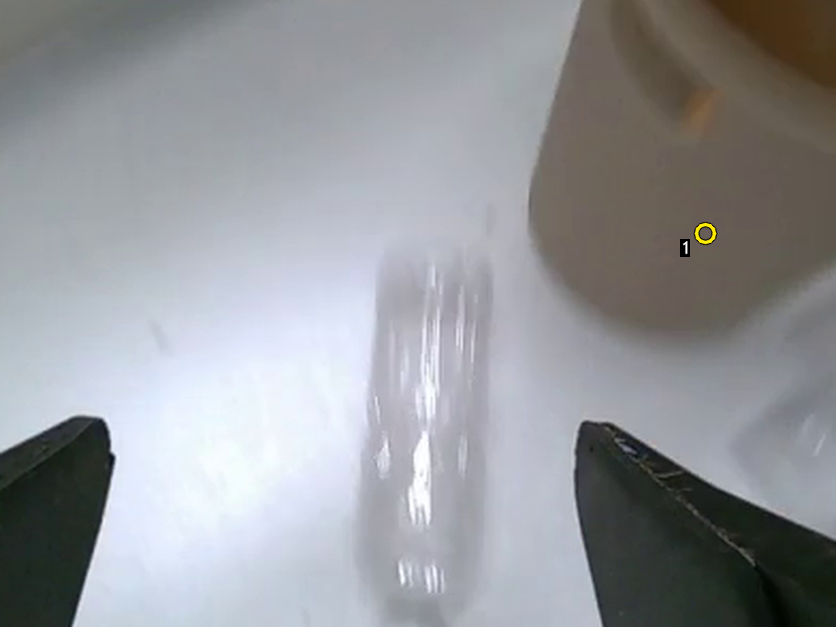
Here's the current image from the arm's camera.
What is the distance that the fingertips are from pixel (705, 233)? 10.2 inches.
